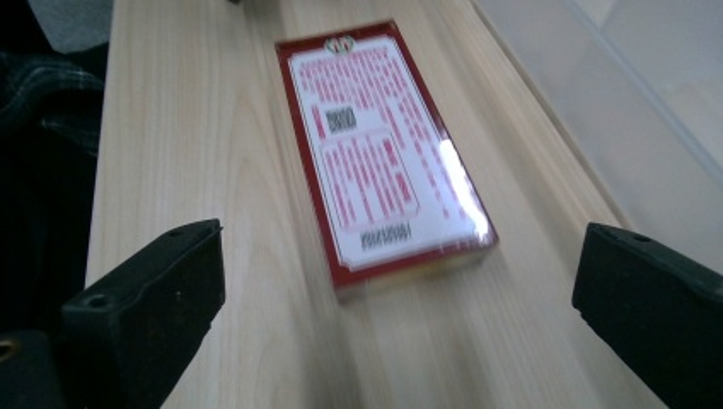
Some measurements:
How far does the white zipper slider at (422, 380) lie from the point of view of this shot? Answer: white zipper slider not found
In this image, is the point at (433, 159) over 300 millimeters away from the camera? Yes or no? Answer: no
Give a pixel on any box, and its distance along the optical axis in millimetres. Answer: (381, 154), 138 millimeters
